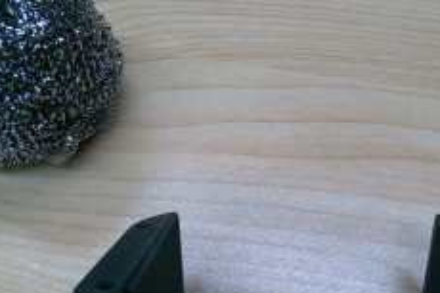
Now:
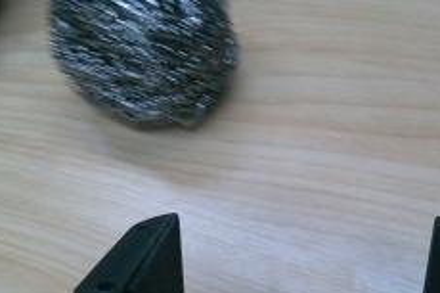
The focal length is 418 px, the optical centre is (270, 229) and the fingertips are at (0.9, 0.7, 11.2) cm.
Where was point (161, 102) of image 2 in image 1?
[11, 137]
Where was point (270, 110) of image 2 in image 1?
[168, 134]
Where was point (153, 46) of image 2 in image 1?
out of view
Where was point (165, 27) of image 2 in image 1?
out of view
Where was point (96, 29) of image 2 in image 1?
out of view
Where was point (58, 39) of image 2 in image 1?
out of view
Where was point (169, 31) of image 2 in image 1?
out of view
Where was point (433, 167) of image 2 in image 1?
[369, 196]
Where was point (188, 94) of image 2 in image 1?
[47, 125]
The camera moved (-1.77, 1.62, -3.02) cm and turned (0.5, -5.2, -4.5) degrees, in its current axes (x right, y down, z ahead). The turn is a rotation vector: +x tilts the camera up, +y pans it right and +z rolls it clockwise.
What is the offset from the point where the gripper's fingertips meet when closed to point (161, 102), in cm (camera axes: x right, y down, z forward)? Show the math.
Match in image 1: (11, 137)
Lens distortion: small
Without the rotation = (11, 137) rotated by (-0.5, 5.2, 4.5) degrees = (69, 128)
Parallax in x = 69 - 161 = -92 px
Pixels from centre = 69 - 270 = -201 px
Depth = (focal length · move right - pixels from centre · move ahead) / parallax = (418 · (-1.77) - (-201) · (-3.02)) / (-92) = (-739.86 - 607.02) / (-92) = -1346.88 / (-92) = 14.6 cm
Right of the camera = (x - centre x) · depth / focal length = (161 - 270) · 14.6 / 418 = -3.8 cm
Down from the camera = (y - centre y) · depth / focal length = (102 - 229) · 14.6 / 418 = -4.4 cm
From the fingertips = (right, down, depth) - fingertips = (-3.8, -4.4, 14.6) - (0.9, 0.7, 11.2) = (-4.7, -5.1, 3.4) cm
Between the fingers? no
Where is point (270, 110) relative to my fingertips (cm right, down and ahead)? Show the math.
Match in image 1: (168, 134)
Lens distortion: small
Without the rotation = (168, 134) rotated by (-0.5, 5.2, 4.5) degrees = (215, 133)
Parallax in x = 215 - 270 = -55 px
Pixels from centre = 215 - 270 = -55 px
Depth = (focal length · move right - pixels from centre · move ahead) / parallax = (418 · (-1.77) - (-55) · (-3.02)) / (-55) = (-739.86 - 166.1) / (-55) = -905.96 / (-55) = 16.5 cm
Right of the camera = (x - centre x) · depth / focal length = (270 - 270) · 16.5 / 418 = 0.0 cm
Down from the camera = (y - centre y) · depth / focal length = (110 - 229) · 16.5 / 418 = -4.7 cm
From the fingertips = (right, down, depth) - fingertips = (0.0, -4.7, 16.5) - (0.9, 0.7, 11.2) = (-0.9, -5.4, 5.3) cm
Between the fingers? no
